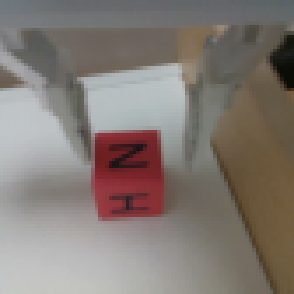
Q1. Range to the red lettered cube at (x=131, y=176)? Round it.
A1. Roughly 18 cm

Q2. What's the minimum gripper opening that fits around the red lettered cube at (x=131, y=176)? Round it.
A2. Roughly 3 cm

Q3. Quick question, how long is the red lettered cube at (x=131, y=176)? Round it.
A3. Roughly 5 cm

